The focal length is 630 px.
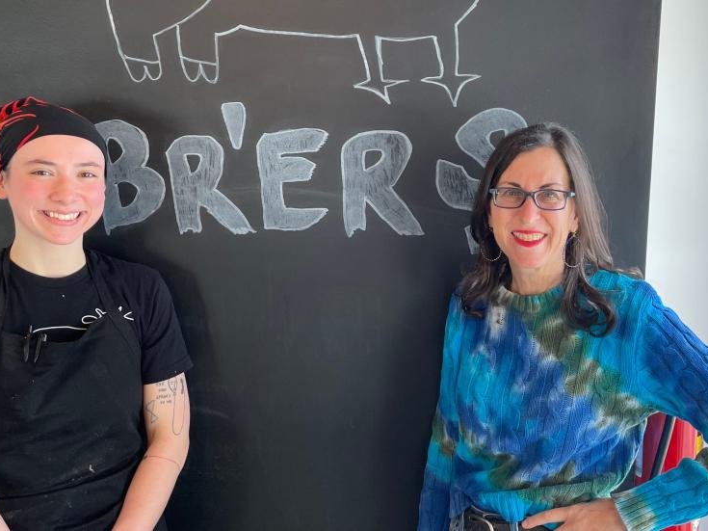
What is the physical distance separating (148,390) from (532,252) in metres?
0.91

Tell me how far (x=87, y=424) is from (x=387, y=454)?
0.78 metres

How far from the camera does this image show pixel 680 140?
5.61 ft

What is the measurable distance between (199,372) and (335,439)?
41 centimetres

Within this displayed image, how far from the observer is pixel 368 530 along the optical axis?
1.72 meters

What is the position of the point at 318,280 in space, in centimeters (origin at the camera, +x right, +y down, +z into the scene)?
(-9, 4, 166)

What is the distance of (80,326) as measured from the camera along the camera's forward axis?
1362mm

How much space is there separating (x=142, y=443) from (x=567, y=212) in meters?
1.08

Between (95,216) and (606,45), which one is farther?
(606,45)

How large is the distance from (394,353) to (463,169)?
515 mm

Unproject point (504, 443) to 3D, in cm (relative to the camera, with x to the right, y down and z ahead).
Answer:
(33, 39, 140)

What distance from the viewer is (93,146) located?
1.38 m

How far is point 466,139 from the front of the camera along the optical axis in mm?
1636

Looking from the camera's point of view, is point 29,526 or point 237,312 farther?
point 237,312

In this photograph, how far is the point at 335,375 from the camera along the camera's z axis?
1.69 metres

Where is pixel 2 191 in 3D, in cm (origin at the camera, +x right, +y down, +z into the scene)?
(-77, -16, 135)

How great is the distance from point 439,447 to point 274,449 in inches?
17.7

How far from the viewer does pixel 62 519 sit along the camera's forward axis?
1.31m

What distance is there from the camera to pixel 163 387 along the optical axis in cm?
145

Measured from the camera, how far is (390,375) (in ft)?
5.57

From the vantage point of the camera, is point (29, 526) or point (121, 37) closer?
point (29, 526)
